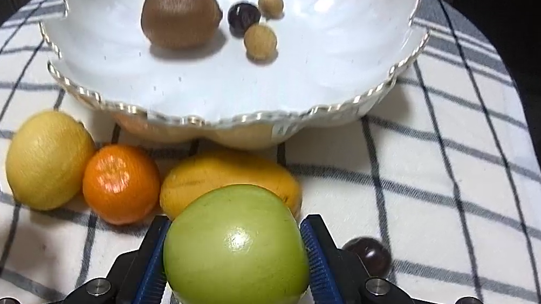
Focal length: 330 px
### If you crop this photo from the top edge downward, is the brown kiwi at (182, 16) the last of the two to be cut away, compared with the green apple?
No

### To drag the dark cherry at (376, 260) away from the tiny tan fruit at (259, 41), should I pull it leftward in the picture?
No

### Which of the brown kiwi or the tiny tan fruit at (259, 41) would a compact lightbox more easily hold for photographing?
The tiny tan fruit

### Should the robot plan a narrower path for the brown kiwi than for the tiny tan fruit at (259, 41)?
No

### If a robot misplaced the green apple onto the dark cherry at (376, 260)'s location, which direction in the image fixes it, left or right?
Left

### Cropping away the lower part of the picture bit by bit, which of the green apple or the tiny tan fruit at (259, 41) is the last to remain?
The tiny tan fruit

